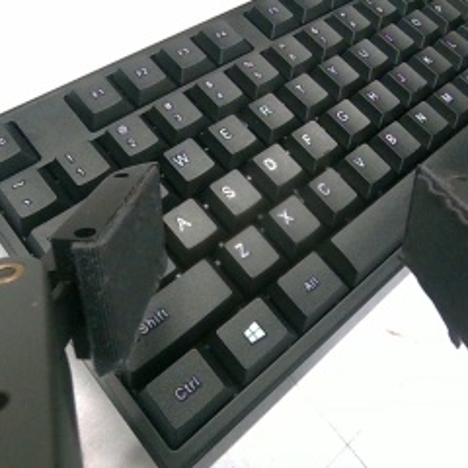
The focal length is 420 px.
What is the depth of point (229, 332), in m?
0.121
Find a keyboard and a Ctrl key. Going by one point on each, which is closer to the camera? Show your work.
Keyboard: pixel (289, 106), depth ≈ 16.3 cm
Ctrl key: pixel (186, 394), depth ≈ 11.3 cm
Compare the depths: 11.3 < 16.3
Answer: Ctrl key
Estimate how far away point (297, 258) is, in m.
0.138
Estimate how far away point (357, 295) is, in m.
0.136
